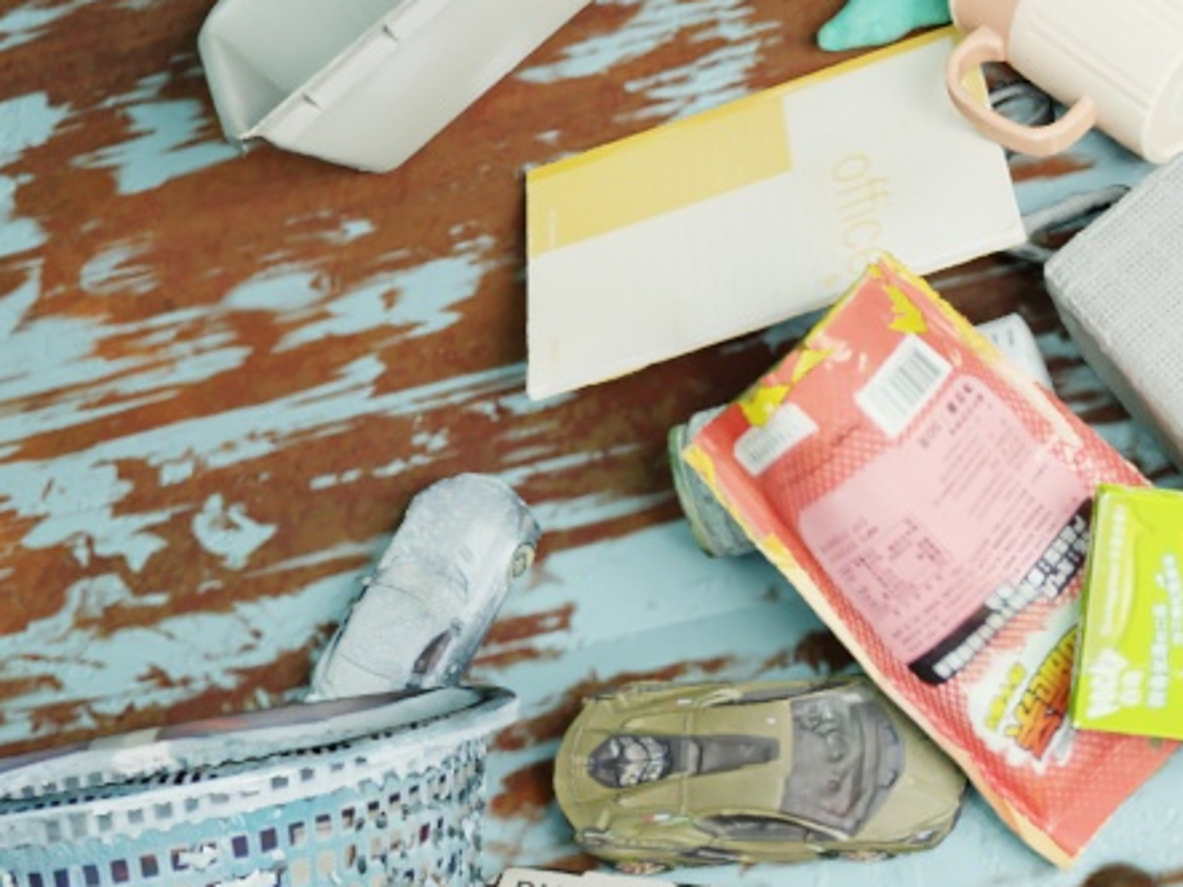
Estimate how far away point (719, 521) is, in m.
0.923
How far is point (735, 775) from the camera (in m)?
0.893
